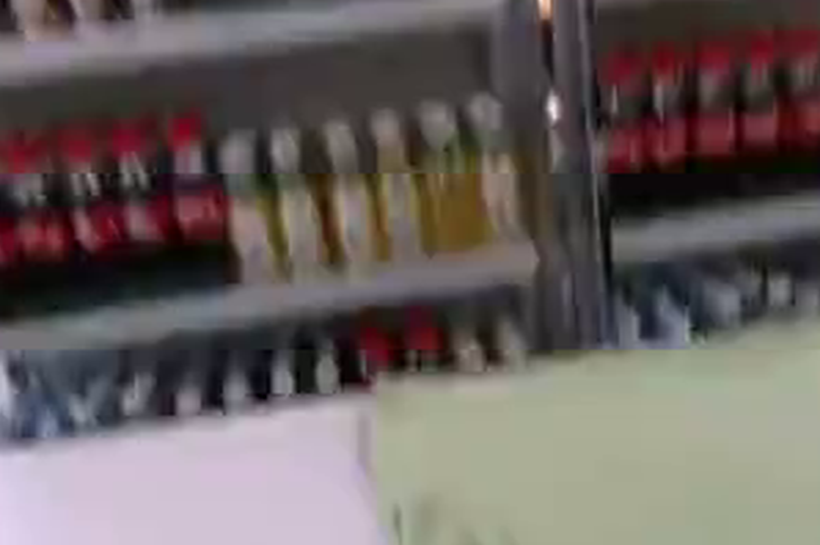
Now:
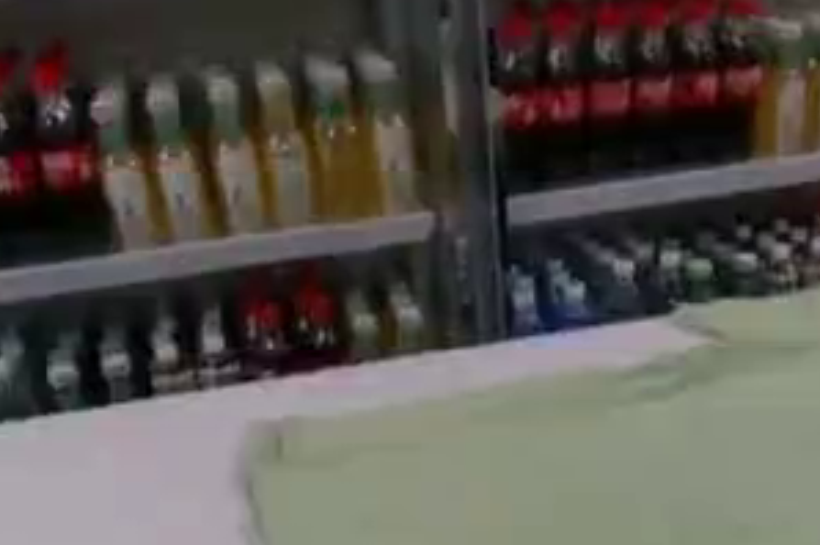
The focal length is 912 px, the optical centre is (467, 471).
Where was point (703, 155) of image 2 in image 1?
[811, 186]
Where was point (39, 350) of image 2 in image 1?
[169, 382]
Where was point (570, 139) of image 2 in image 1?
[675, 175]
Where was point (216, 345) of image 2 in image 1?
[329, 376]
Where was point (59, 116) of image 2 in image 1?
[192, 170]
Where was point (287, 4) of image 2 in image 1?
[403, 58]
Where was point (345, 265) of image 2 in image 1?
[454, 303]
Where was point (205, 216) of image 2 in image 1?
[321, 255]
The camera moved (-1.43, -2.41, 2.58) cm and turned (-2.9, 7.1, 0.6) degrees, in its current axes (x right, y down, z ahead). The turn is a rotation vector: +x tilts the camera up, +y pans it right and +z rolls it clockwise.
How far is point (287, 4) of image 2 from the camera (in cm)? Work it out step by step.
In image 1: (403, 58)
Lens distortion: small
Corrected for the turn = (403, 58) rotated by (2.9, -7.1, -0.6) degrees = (280, -5)
Parallax in y = -5 - 4 = -9 px, too small to triangulate
Depth by eye: about 140.5 cm
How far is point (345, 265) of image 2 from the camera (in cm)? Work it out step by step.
In image 1: (454, 303)
Lens distortion: small
Corrected for the turn = (454, 303) rotated by (2.9, -7.1, -0.6) degrees = (337, 254)
Parallax in y = 254 - 265 = -11 px
Pixels from centre = 254 - 471 = -217 px
Depth = (focal length * move down - pixels from centre * move ahead) / parallax = (912 * (-2.41) - (-217) * 2.58) / (-11) = (-2197.92 - (-559.86)) / (-11) = -1638.06 / (-11) = 148.9 cm
